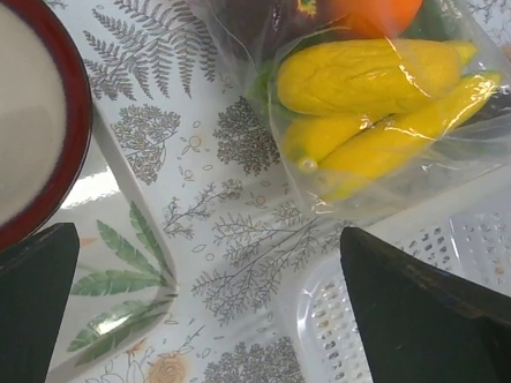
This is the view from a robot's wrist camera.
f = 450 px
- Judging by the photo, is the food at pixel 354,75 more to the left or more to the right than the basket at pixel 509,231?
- Left
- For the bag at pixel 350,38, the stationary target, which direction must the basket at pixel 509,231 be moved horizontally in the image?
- Left
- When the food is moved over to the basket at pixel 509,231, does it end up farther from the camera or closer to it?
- Farther
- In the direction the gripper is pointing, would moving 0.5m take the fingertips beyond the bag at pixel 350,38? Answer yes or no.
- Yes
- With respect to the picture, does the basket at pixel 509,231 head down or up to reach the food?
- Up
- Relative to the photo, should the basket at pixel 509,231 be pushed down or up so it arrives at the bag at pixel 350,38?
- Up
